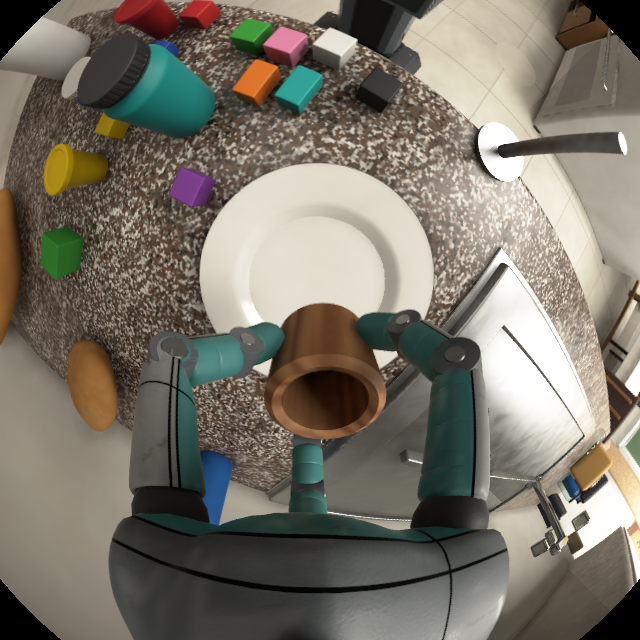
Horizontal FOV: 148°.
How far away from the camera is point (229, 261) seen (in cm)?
22.6

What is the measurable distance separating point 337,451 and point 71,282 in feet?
1.64

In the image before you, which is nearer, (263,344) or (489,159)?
(263,344)

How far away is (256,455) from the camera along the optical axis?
0.39 metres

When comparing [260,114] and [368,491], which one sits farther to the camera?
[368,491]

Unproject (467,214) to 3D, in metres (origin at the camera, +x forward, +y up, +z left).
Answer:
(0.216, 0.113, -0.158)

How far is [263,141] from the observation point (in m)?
0.19

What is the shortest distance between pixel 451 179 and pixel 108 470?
2.280 feet

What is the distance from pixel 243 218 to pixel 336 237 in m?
0.09

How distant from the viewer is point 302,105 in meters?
0.16

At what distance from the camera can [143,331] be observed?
0.912 ft

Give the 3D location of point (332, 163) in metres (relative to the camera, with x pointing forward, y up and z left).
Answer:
(0.185, 0.135, -0.011)

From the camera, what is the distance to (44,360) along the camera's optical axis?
31.6 centimetres

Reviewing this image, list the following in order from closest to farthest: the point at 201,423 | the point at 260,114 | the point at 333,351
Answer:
the point at 333,351 → the point at 260,114 → the point at 201,423

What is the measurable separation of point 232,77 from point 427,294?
1.005ft

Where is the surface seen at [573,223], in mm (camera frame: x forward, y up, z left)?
(982, 675, -1774)

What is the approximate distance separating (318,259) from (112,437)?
1.749 feet

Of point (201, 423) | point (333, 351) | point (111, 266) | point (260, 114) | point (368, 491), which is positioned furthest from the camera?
point (368, 491)

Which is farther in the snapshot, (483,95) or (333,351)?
(483,95)

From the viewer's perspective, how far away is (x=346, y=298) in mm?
255

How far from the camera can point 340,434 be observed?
0.381 feet

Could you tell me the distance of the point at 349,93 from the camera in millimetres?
165

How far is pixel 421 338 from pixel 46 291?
55.2 cm
